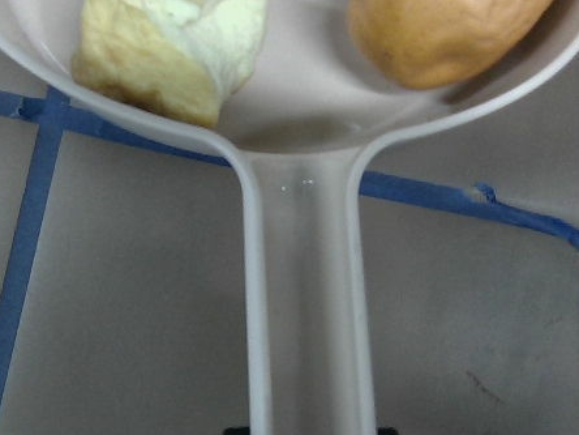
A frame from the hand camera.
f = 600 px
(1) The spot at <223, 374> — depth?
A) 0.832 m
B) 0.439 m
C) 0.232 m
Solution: C
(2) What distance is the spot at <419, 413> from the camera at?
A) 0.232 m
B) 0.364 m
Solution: A
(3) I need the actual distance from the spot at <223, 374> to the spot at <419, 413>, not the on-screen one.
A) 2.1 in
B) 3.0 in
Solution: B
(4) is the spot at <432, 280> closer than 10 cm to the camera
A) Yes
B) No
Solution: B
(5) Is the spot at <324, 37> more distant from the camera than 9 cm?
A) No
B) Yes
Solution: B
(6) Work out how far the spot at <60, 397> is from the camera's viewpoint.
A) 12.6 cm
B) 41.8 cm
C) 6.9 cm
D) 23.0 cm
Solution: D
